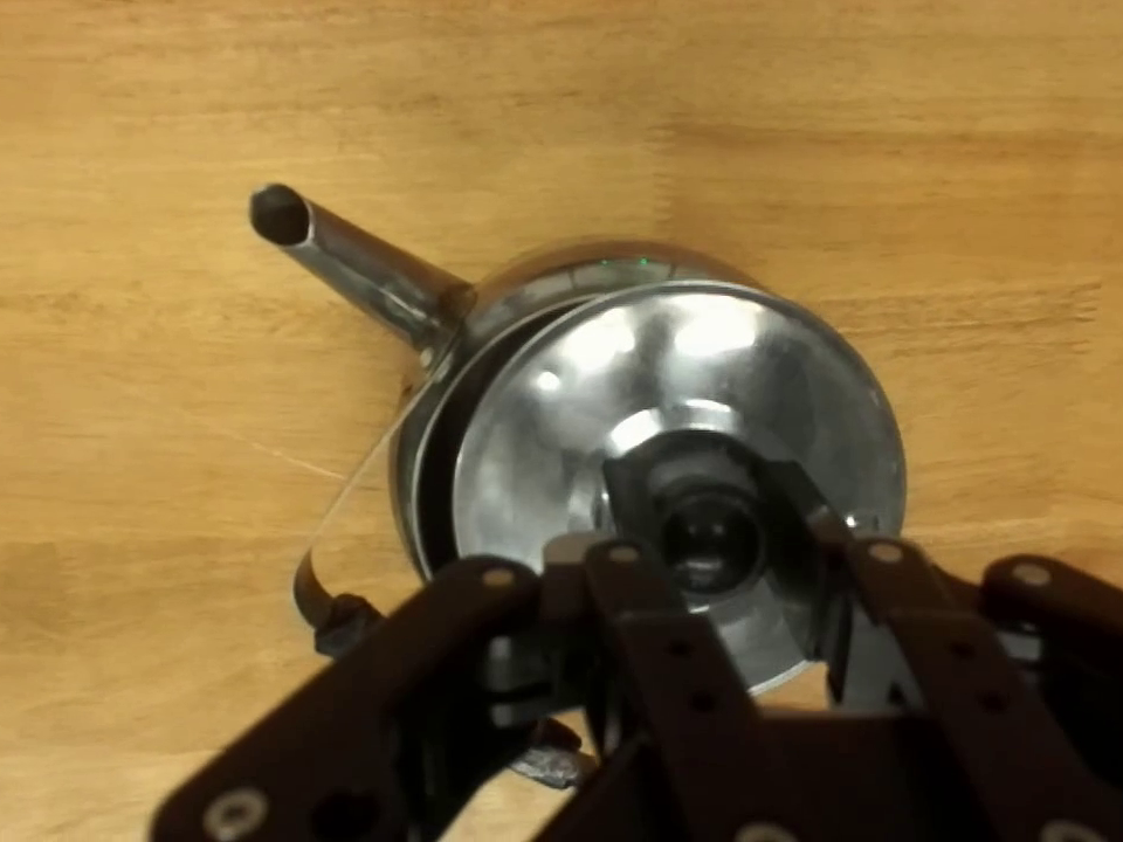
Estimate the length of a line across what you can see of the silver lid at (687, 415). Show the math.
Physical span ~ 8.7 cm
Endpoints: (465, 437), (884, 397)
Span in the image = sqrt((884 - 465)**2 + (437 - 397)**2) = 421 px
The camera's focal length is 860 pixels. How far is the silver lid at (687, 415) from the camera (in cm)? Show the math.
Depth = focal length * physical span / span in the image = 860 * 8.7 / 421 = 17.8 cm
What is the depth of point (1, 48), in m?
0.23
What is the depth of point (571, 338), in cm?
17.1
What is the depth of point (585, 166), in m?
0.24
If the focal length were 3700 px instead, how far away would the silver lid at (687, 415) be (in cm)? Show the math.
Depth = focal length * physical span / span in the image = 3700 * 8.7 / 421 = 76.5 cm
